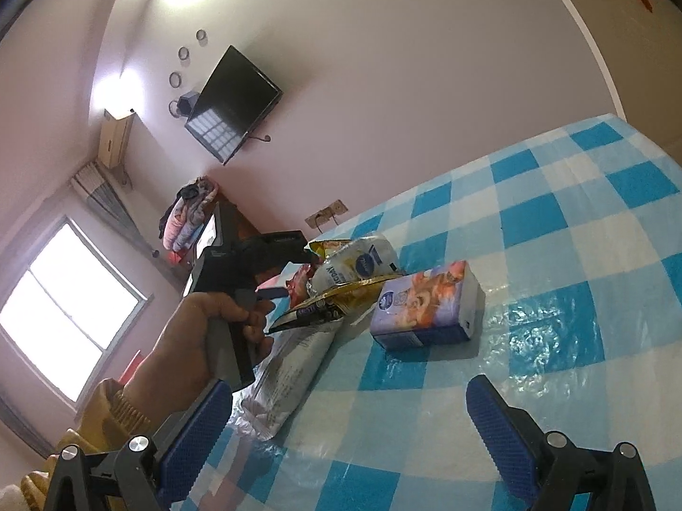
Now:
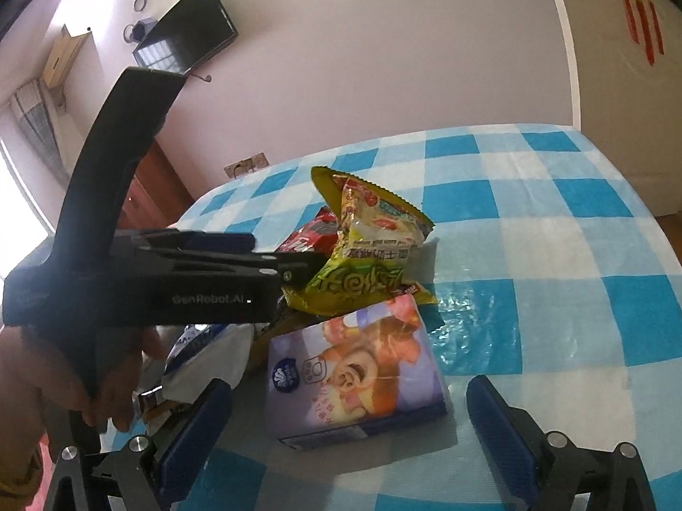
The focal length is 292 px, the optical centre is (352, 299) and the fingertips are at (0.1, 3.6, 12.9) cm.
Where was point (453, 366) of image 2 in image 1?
[549, 365]
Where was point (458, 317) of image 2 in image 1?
[547, 323]
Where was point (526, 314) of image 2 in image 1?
[602, 309]
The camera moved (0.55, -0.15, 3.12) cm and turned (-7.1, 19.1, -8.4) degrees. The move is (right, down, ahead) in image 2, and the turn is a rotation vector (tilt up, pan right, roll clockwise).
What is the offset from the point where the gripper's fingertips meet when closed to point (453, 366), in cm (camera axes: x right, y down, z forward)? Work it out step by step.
Same point in image 1: (549, 365)
Lens distortion: too large to triangulate
Estimated depth ≈ 12.9 cm
Right of the camera ≈ 4.8 cm
Down from the camera ≈ 3.2 cm
From the fingertips = (right, down, depth) - fingertips = (4.8, 3.2, 12.9) - (0.1, 3.6, 12.9) = (4.7, -0.4, 0.0) cm
Between the fingers? maybe
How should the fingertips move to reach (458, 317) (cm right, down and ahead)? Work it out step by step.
Same point in image 1: (547, 323)
Lens distortion: too large to triangulate
Estimated depth ≈ 14.4 cm
Right of the camera ≈ 5.5 cm
Down from the camera ≈ 0.9 cm
From the fingertips = (right, down, depth) - fingertips = (5.5, 0.9, 14.4) - (0.1, 3.6, 12.9) = (5.4, -2.7, 1.5) cm
Between the fingers? no
